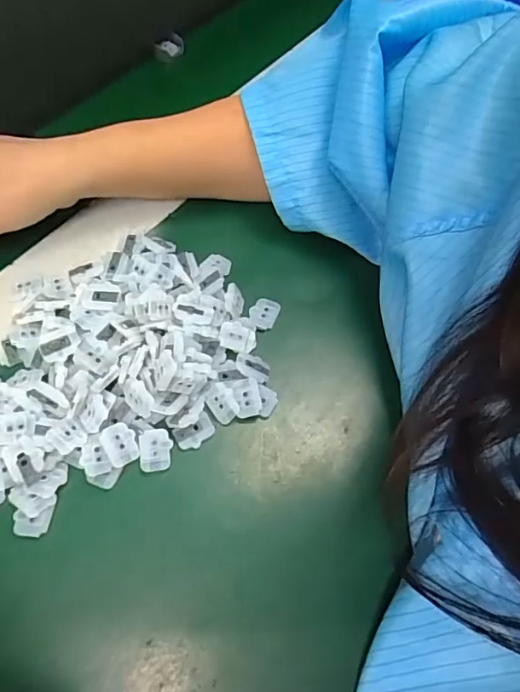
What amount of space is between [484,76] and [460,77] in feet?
0.036

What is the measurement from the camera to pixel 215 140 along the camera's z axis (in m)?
0.309

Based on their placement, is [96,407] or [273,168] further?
[273,168]

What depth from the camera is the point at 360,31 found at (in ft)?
0.853

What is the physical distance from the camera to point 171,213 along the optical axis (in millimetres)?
349

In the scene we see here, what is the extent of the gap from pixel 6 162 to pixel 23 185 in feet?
0.056

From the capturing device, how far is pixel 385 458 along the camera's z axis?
0.282 meters

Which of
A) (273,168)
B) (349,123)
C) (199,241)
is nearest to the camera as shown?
(349,123)

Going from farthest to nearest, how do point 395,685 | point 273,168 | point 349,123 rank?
1. point 273,168
2. point 349,123
3. point 395,685

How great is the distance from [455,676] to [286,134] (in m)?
0.288

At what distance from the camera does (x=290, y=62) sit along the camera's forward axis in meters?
0.312

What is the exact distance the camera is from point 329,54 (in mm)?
299

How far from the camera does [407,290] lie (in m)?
0.264

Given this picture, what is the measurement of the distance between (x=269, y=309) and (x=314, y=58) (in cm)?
16.4

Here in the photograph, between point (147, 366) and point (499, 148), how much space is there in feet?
0.706

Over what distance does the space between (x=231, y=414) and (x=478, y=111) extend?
205 millimetres

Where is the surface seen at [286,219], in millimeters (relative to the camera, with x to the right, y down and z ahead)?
(17, -85, 324)

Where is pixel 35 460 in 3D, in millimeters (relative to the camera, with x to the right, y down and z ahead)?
(-114, 58, 254)

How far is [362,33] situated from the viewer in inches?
10.20

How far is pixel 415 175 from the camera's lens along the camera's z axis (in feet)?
0.834

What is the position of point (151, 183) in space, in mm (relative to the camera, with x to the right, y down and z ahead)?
(-72, -108, 321)

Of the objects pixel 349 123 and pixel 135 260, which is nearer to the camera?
pixel 349 123

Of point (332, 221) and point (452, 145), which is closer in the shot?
point (452, 145)
